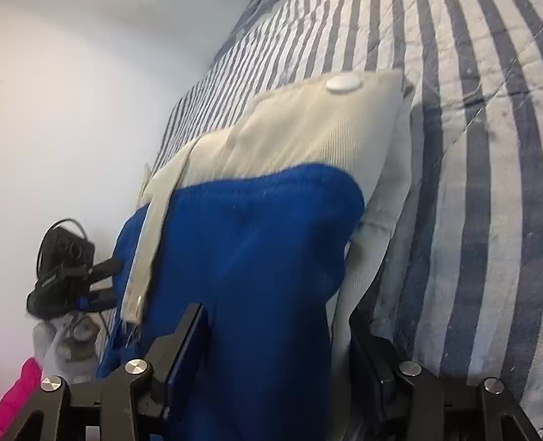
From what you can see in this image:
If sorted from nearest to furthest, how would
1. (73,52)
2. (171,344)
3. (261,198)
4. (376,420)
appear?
1. (376,420)
2. (171,344)
3. (261,198)
4. (73,52)

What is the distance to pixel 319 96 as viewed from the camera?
0.12 meters

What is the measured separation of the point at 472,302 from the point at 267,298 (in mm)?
68

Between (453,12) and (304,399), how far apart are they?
0.689 feet

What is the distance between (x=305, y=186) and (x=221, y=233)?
48 millimetres

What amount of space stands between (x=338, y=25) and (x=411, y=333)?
0.847 feet

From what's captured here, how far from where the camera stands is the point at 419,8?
6.01 inches

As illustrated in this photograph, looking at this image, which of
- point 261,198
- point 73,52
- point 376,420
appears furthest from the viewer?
point 73,52

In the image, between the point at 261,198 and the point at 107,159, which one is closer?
the point at 261,198

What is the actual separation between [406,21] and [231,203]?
172mm

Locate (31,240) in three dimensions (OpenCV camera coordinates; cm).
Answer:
(-52.3, 3.9, 51.0)

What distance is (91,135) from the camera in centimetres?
59.3

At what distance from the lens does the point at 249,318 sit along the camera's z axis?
0.302 ft

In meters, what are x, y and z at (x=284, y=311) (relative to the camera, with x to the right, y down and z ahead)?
(0.004, 0.026, 0.083)

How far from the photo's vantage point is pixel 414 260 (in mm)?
106

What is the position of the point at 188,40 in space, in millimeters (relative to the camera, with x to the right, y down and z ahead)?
(-229, -512, 729)

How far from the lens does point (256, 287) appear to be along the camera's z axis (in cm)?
9.5

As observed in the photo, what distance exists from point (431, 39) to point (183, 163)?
0.18 meters

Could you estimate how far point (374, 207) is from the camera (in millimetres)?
115

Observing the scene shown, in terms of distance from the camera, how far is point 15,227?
1.599 ft

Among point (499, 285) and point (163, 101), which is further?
point (163, 101)

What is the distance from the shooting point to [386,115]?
107 millimetres

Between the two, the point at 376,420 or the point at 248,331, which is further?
the point at 248,331
